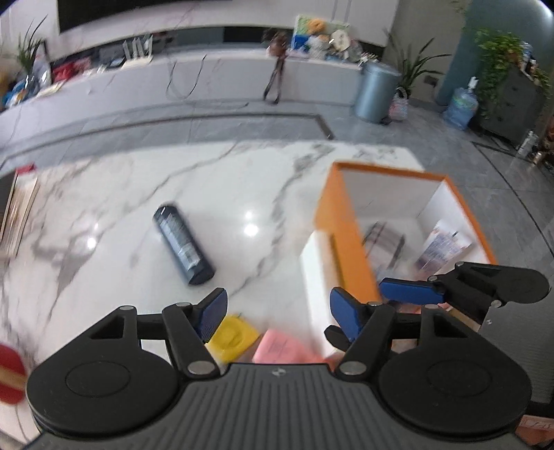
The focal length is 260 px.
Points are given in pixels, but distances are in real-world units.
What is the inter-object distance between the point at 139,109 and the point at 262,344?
1675mm

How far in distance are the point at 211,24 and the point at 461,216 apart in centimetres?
174.0

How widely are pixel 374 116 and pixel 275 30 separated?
0.90 metres

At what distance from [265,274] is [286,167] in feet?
0.76

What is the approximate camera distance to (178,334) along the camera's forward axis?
0.07m

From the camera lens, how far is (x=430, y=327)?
0.07 meters

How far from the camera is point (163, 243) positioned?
1.143 ft

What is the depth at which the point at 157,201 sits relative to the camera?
1.296ft

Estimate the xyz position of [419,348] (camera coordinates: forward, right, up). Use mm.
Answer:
(58, 39, -32)

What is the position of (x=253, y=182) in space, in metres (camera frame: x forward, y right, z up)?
(0.445, -0.041, 0.083)

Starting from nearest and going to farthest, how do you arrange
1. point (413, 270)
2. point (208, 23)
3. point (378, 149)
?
point (413, 270) < point (378, 149) < point (208, 23)

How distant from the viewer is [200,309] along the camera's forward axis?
0.10 metres

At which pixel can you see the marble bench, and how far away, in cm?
(121, 214), 37.1 cm

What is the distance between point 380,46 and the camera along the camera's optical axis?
149.2 cm

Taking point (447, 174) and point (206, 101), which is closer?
point (447, 174)

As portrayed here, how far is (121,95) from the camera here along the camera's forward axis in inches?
49.09

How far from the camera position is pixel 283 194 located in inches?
17.21
